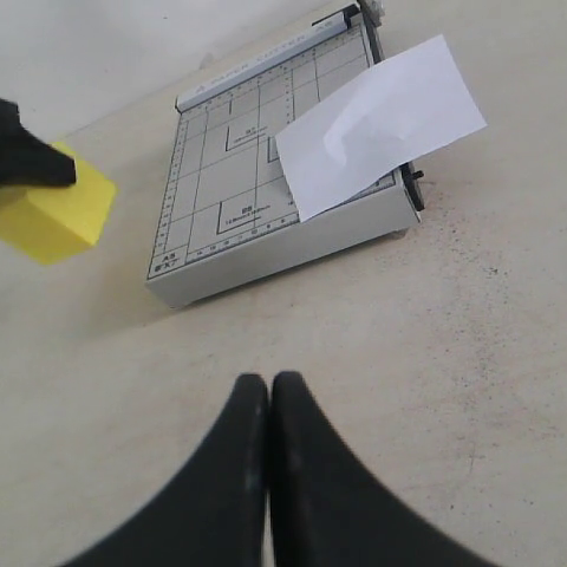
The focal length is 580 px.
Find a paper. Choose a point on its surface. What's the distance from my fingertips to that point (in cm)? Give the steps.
Where the fingertips would meet: at (269, 412), depth ~ 12.0 cm
Paper: at (409, 105), depth ~ 35.6 cm
Ahead = object depth - fingertip depth = 35.6 - 12.0 = 23.6 cm
Right of the fingertips ~ 8.4 cm
Down from the fingertips ~ -12.5 cm
Straight-line distance = sqrt(ahead**2 + right**2 + down**2) = sqrt(23.6**2 + 8.4**2 + (-12.5)**2) = 28.0 cm
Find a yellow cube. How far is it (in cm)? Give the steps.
Location: (52, 223)
Opposite edges: (23, 185), (96, 242)
Size in pixels = sqrt((96 - 23)**2 + (242 - 185)**2) = 93 px
Actual size ~ 5.1 cm
Depth = focal length * actual size / size in pixels = 580 * 5.1 / 93 = 31.8 cm
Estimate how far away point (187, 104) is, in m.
0.518
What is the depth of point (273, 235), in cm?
35.1
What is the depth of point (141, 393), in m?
0.375
